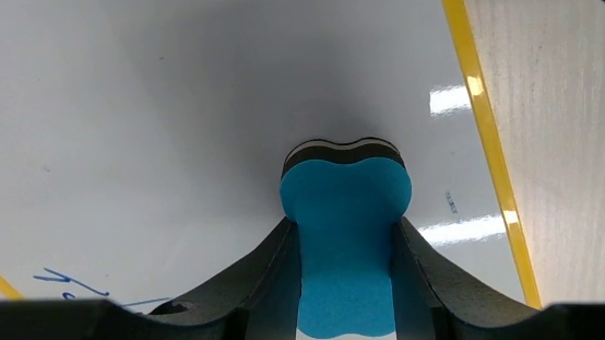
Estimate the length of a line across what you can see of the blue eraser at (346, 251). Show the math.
Real size ≈ 6.8 cm
Edges: (344, 144), (349, 334)
Apparent size = √((349 − 344)² + (334 − 144)²) = 190 px
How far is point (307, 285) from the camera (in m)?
0.143
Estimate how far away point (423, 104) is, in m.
0.138
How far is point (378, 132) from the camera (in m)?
0.144
